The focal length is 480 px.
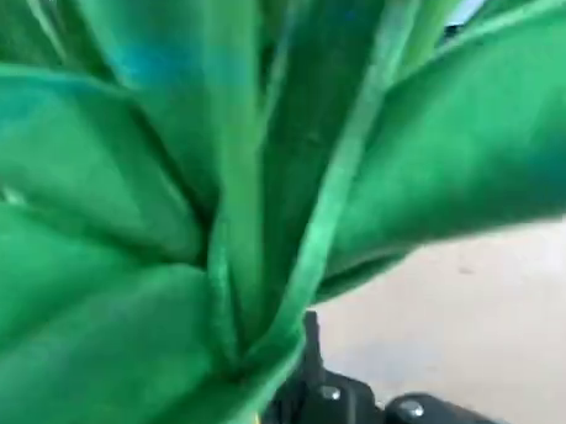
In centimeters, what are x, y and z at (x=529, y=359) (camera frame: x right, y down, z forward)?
(31.8, 19.0, 61.6)

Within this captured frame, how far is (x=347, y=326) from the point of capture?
2.020ft

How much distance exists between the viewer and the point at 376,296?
0.627 metres

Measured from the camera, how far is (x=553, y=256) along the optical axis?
0.653 metres

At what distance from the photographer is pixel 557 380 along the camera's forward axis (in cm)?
61.1

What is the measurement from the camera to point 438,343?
61.5 centimetres

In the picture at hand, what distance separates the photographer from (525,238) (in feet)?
2.163

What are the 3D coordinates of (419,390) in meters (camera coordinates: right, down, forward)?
(0.170, 0.221, 0.599)

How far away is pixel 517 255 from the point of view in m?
0.651

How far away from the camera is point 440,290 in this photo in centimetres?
63.3

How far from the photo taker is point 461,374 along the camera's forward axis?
607 millimetres

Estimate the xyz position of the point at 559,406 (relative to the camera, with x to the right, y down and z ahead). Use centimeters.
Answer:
(34.8, 24.4, 60.2)
